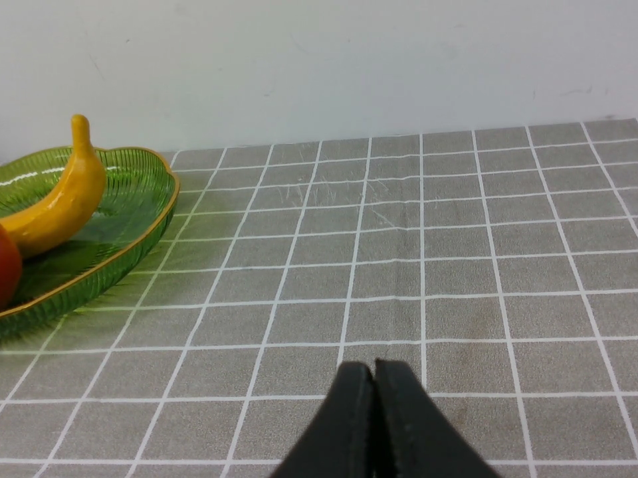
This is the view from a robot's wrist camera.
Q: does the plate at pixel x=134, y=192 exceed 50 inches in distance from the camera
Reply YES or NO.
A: NO
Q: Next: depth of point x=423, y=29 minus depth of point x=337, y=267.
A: 3.7 inches
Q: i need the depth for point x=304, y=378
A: 13.3 inches
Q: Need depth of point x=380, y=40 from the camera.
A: 20.6 inches
